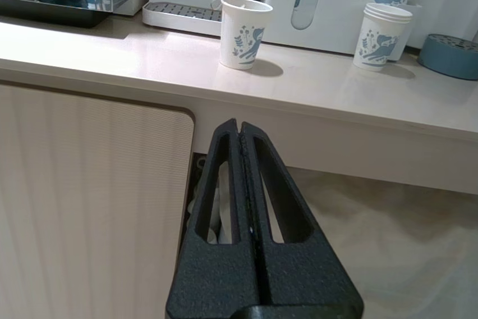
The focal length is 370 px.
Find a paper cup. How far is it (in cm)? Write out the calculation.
Location: (245, 13)
Opposite edges: (220, 33), (263, 34)
Size in pixels = sqrt((263 - 220)**2 + (34 - 33)**2) = 43 px
Real size ~ 6.0 cm
Depth = focal length * real size / size in pixels = 370 * 6.0 / 43 = 51.6 cm
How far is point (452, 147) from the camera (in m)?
0.501
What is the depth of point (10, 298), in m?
0.748
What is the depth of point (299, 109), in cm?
48.3
